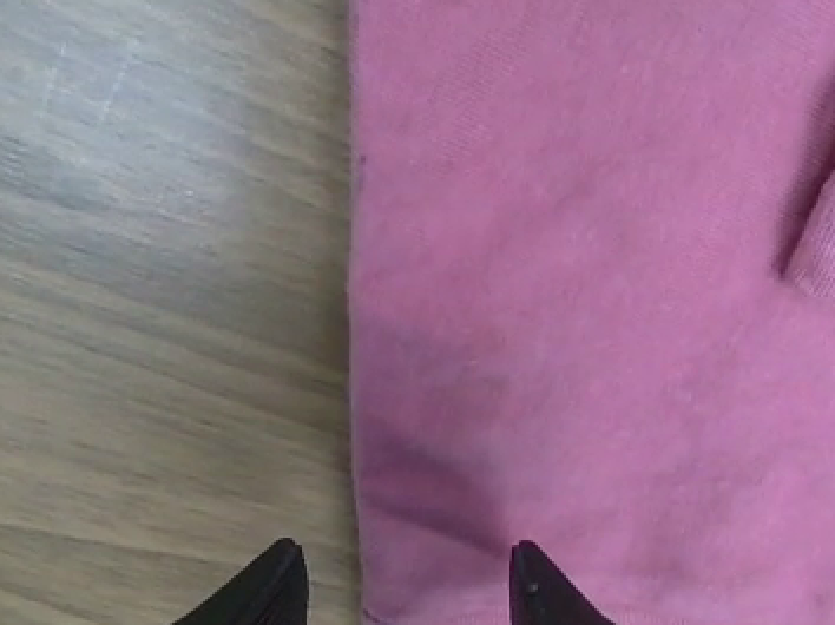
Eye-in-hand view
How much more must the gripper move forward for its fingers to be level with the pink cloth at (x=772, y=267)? 29 mm
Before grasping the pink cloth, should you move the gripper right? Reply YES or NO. YES
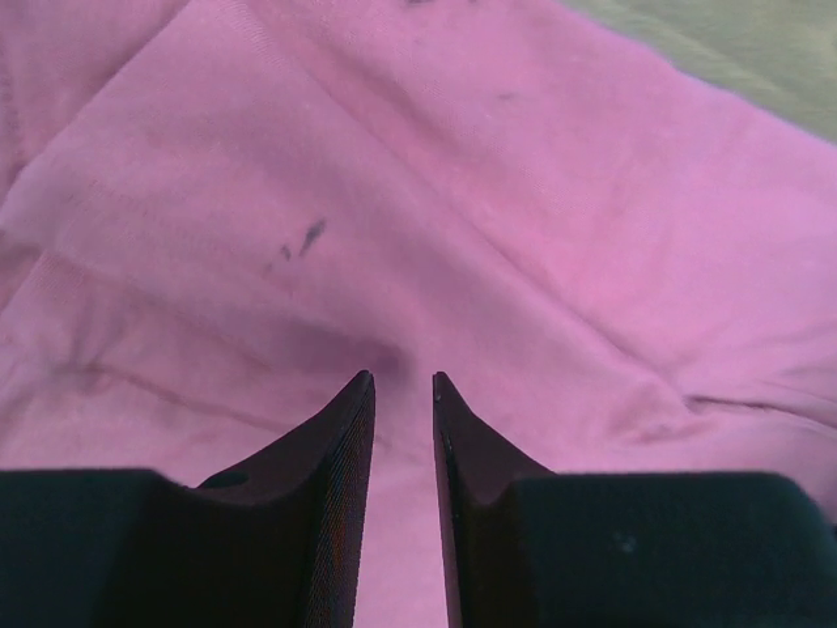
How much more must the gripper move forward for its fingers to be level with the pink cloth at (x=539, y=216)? 57 mm
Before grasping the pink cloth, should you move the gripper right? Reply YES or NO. YES
